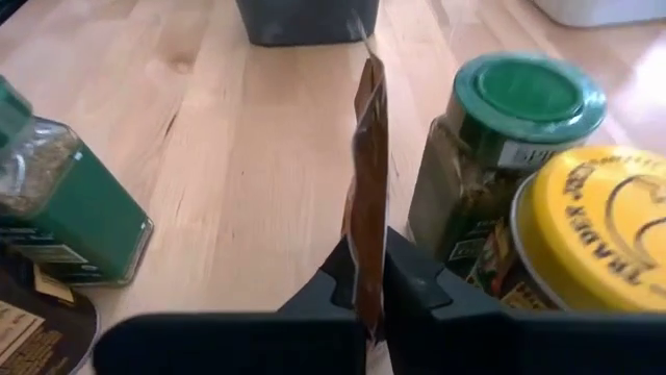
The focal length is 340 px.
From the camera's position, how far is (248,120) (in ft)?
0.85

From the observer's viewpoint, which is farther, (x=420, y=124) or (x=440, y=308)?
(x=420, y=124)

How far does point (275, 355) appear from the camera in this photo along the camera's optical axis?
0.04 metres

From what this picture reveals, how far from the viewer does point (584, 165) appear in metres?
0.09

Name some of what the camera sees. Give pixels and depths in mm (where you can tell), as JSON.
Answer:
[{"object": "green-lidded jar", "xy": [516, 135], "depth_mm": 97}, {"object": "thin brown-orange packet", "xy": [366, 188]}, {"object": "wooden table", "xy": [250, 156], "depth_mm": 236}, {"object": "yellow-lidded jar", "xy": [593, 229], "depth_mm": 73}]

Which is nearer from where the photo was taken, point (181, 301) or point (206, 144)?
point (181, 301)

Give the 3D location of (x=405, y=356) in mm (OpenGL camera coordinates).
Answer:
(16, -37, -74)

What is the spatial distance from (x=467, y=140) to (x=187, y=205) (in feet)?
0.56

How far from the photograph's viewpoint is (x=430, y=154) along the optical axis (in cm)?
14.1

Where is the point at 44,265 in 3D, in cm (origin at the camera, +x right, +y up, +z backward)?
(-13.1, -3.4, -15.2)

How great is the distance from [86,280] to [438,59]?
0.991 ft

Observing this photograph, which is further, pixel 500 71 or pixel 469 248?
pixel 469 248

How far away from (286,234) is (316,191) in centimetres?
3.6

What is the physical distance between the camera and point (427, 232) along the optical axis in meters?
0.16

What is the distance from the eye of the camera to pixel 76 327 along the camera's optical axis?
0.511 ft

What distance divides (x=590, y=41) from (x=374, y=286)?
0.37 metres

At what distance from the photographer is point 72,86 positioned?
0.29 metres

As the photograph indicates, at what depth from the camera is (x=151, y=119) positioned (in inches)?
10.39
